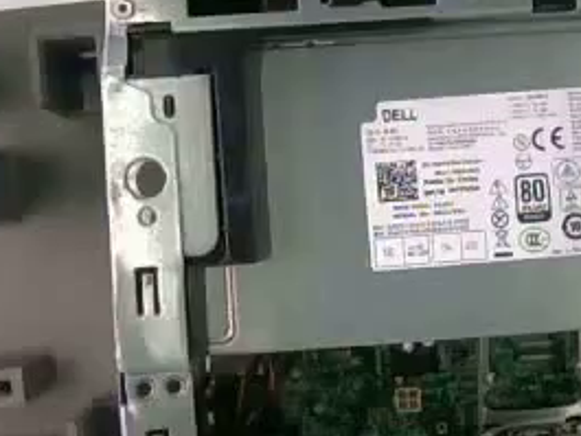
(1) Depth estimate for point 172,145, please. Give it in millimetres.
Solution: 207 mm.
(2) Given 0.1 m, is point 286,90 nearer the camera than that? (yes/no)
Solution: No.
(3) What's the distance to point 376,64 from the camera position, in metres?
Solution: 0.22 m.
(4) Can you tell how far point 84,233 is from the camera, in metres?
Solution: 0.38 m.
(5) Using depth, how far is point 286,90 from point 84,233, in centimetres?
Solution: 18 cm.
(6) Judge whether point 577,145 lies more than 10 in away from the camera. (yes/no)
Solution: No.
